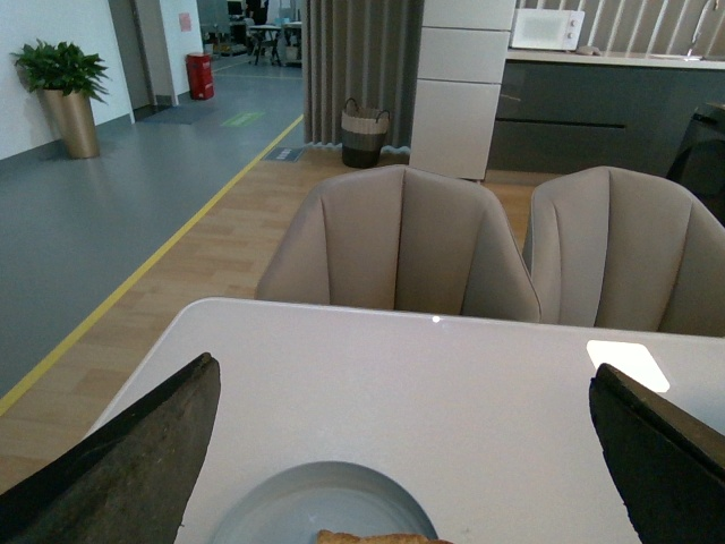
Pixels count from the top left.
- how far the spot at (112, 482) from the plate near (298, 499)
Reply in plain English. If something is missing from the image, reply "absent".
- It's about 0.420 m.
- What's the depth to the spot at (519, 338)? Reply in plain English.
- Maybe 0.696 m.
